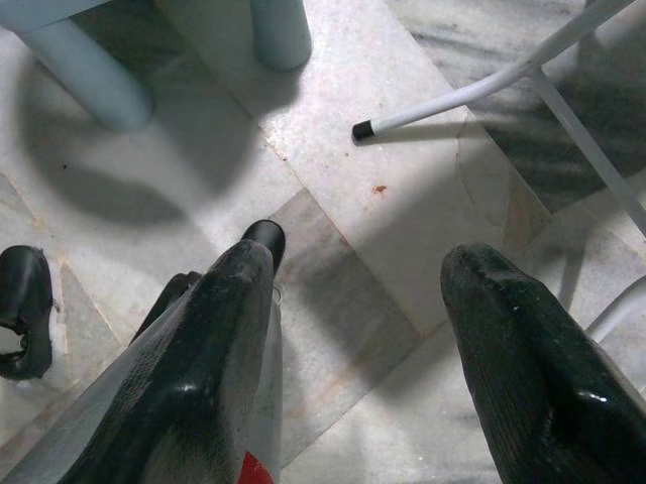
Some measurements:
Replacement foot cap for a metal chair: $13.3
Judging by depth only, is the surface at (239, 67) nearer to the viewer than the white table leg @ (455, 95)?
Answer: no
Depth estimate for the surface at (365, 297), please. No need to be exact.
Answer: 65 centimetres
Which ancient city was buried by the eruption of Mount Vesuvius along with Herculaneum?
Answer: Pompeii
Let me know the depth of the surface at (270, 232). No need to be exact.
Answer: 62 centimetres
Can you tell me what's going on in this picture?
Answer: Two dark gripper fingers point down at a marble-like floor, with furniture legs around them and black footwear at the left.
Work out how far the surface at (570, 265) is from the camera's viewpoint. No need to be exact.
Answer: 67 centimetres
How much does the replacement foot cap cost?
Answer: The replacement foot cap costs $13.3.
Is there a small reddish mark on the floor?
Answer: Yes, there is a small reddish spot on the floor.
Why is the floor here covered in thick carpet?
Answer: It isn't; it's hard, marble-like tile.
